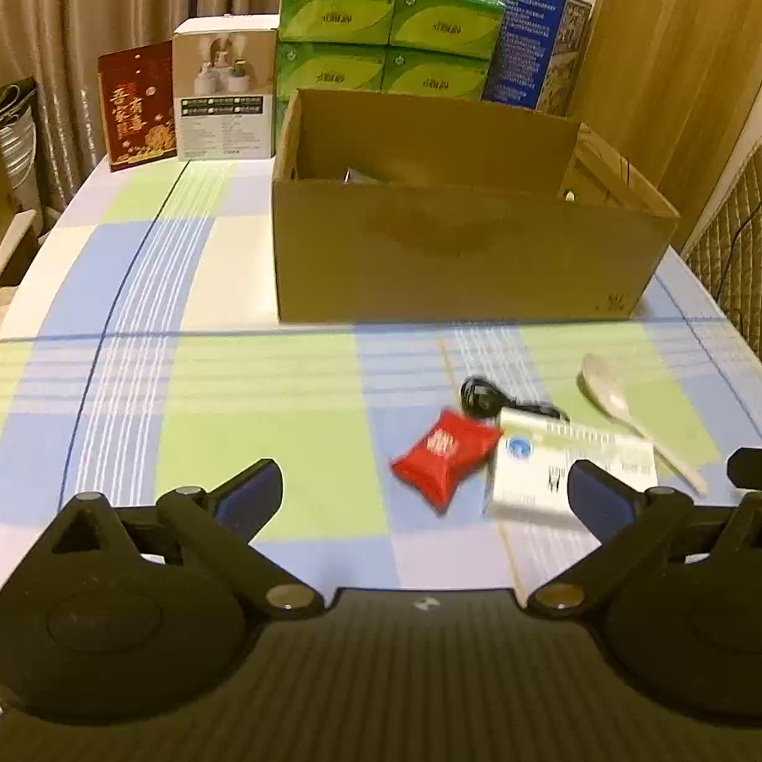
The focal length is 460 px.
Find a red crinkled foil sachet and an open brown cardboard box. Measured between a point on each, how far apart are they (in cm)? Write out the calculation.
Red crinkled foil sachet: pixel (445, 454), depth ≈ 29.4 cm
Open brown cardboard box: pixel (459, 263), depth ≈ 35.8 cm
Gap in the image plane ≈ 13.7 cm
Depth gap = 35.8 - 29.4 = 6.4 cm
Distance = √(gap in the image plane² + depth gap²) = √(13.7² + 6.4²) = 15.1 cm
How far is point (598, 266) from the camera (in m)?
0.39
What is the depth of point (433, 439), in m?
0.30
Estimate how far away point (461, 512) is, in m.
0.29
